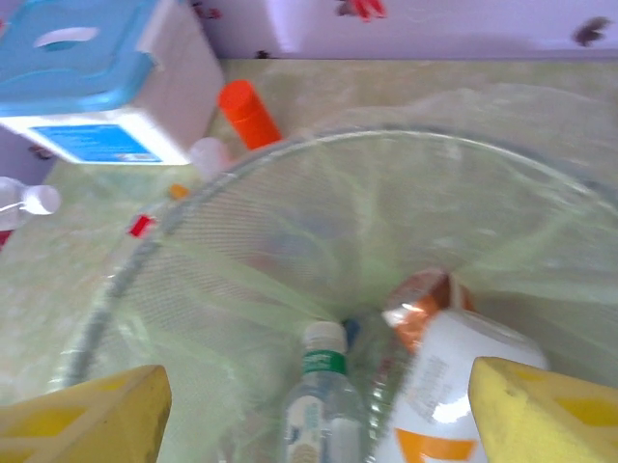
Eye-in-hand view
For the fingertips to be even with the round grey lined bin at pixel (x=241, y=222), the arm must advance 5.2 in.
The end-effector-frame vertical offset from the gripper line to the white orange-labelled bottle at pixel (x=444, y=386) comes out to 3.3 in down.
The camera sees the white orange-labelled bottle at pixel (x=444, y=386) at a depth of 7.7 in.
